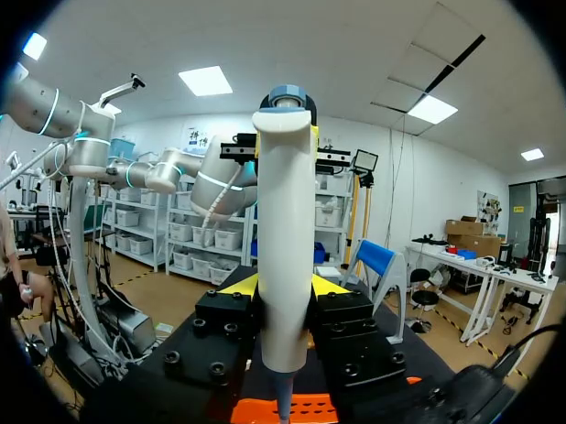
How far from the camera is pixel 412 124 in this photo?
2.31 metres

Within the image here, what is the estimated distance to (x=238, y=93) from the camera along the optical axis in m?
2.28

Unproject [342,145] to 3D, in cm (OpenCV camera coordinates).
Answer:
(89.2, -100.7, 270.4)

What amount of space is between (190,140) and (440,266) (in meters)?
4.82

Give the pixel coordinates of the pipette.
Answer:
[284, 239]

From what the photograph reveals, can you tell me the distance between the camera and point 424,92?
148.4 cm

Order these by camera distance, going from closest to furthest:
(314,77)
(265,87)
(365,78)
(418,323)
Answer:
(418,323) < (365,78) < (314,77) < (265,87)

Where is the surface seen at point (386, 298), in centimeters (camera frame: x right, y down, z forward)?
(147.5, 124.5, 227.5)

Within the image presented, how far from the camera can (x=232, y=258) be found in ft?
8.41

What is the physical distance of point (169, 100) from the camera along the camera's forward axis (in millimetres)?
2311

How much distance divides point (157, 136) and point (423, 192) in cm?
489.8

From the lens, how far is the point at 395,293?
239.6cm

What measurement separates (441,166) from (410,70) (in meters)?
2.19

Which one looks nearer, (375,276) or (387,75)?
(387,75)

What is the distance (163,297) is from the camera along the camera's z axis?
67.31 inches

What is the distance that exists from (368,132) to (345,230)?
1.70 meters

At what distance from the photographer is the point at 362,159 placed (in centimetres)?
191.4

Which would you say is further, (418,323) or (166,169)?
(418,323)
